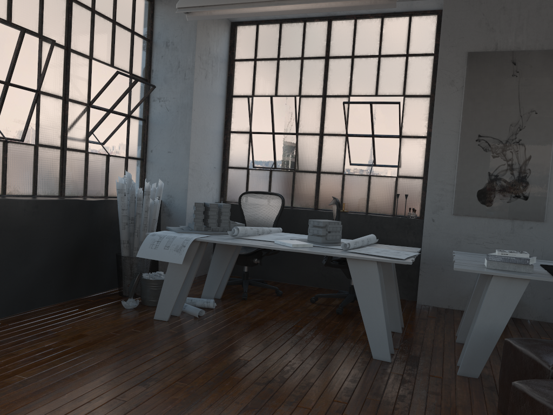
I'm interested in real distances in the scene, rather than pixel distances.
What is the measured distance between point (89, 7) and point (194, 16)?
3.57 feet

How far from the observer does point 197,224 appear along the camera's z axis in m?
4.13

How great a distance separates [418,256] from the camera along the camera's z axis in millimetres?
5225

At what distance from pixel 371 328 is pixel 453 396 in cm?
71

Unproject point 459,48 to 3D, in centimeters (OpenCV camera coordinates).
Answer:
(186, -175, 486)

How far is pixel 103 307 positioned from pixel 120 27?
290cm

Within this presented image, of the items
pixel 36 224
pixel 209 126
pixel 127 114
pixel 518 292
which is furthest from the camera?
pixel 209 126

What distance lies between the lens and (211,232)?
13.3ft

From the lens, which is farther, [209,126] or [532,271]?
[209,126]

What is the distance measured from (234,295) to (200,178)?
60.6 inches

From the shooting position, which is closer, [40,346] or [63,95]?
[40,346]

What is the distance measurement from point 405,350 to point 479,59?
3070 millimetres

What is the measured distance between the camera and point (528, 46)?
4.65 m

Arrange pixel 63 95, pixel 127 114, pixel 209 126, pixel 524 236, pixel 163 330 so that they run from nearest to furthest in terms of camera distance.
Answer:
1. pixel 163 330
2. pixel 63 95
3. pixel 524 236
4. pixel 127 114
5. pixel 209 126

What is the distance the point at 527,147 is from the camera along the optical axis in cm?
467

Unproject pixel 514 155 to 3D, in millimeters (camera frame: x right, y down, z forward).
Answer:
(2341, -644, 4712)

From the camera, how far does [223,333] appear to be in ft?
11.9

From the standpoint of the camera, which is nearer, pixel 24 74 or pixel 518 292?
pixel 518 292

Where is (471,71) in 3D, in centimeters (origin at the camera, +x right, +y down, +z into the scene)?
(196, -151, 482)

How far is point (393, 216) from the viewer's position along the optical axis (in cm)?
535

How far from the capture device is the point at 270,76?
5901mm

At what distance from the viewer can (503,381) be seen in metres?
2.55

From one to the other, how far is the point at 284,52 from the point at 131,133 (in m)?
2.08
